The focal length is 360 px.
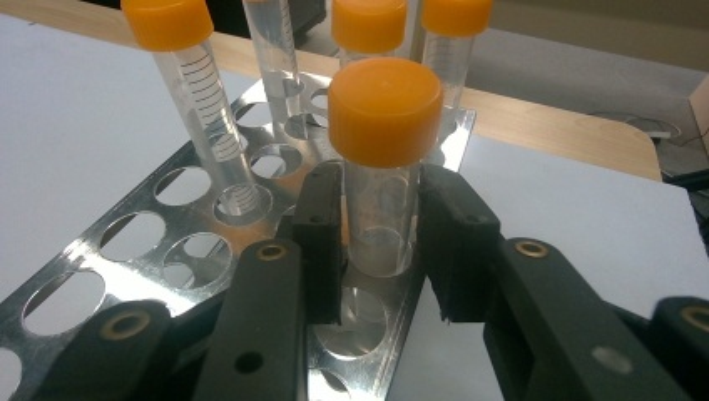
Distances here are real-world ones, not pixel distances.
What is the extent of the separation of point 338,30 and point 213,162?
6.2 centimetres

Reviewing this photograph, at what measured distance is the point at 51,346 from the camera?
0.084 meters

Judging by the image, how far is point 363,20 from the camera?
9.5 cm

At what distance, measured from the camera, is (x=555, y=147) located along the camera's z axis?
0.290 metres

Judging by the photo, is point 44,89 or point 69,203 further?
point 44,89

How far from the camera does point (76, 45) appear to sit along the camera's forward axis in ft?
1.141

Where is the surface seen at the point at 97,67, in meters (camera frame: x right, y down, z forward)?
(-0.229, -0.119, 0.321)

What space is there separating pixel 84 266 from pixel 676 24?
145.0 centimetres

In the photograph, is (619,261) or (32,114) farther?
(32,114)

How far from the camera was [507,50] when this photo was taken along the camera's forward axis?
1.894m

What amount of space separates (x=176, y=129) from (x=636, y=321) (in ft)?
0.914

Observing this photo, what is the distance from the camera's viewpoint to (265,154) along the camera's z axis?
0.136m

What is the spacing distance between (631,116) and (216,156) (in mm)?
1893

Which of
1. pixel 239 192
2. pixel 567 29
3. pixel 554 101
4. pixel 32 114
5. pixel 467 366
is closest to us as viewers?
pixel 239 192

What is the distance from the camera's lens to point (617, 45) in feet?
3.675

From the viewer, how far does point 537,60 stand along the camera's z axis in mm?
1826

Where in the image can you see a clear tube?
(380, 208)

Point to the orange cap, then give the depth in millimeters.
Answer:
(385, 107), 53 millimeters

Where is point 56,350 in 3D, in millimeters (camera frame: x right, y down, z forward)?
(-69, 35, 84)
